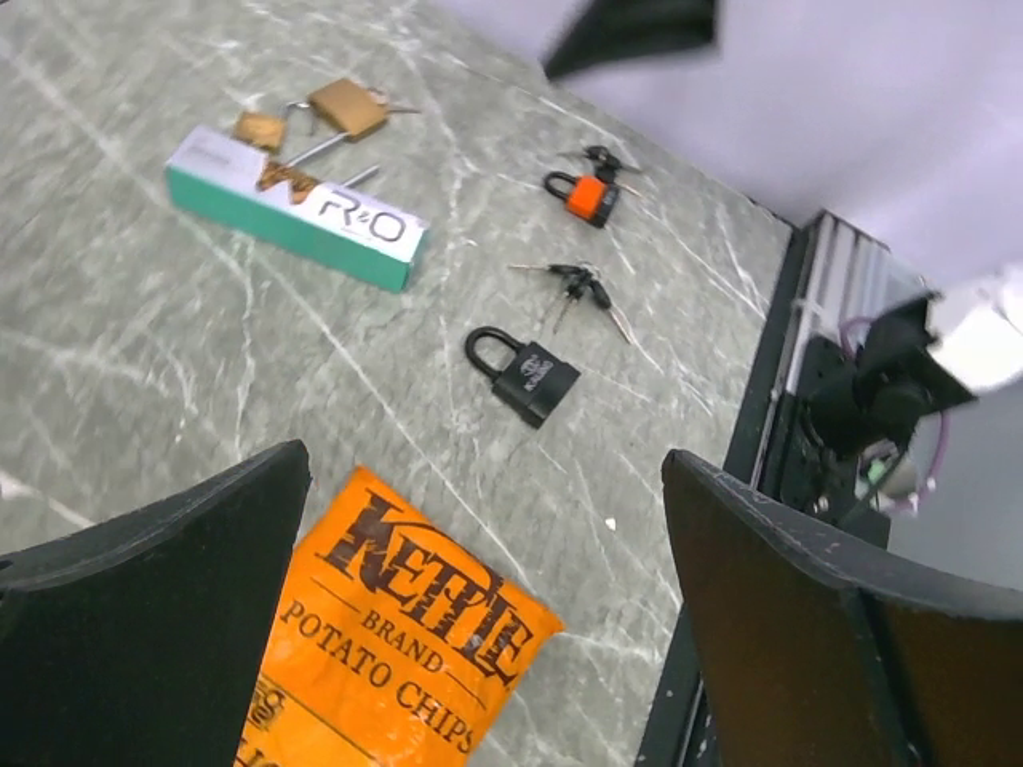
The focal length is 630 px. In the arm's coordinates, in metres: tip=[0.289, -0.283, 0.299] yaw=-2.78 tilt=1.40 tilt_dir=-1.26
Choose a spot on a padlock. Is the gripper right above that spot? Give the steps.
Padlock: at (537, 379)
Where the gripper would land: (376, 622)
Gap right in the picture ≈ 0.099 m
Gap up in the picture ≈ 0.180 m
Picture right, in the arm's axes = (cos(yaw), sin(yaw)) = (cos(-2.78), sin(-2.78)) = (-0.935, -0.354)
Picture up, in the arm's axes = (-sin(yaw), cos(yaw)) = (0.354, -0.935)
Move = gap right * picture right + gap up * picture up = 0.099 * (-0.935, -0.354) + 0.180 * (0.354, -0.935) = (-0.029, -0.203) m
Goal = tip + move = (0.289, -0.283) + (-0.029, -0.203) = (0.260, -0.486) m
Distance to move = sqrt((-0.029)^2 + (-0.203)^2) = 0.205 m
Lined up (within 0.02 m)? 0.205 >= 0.02, so no
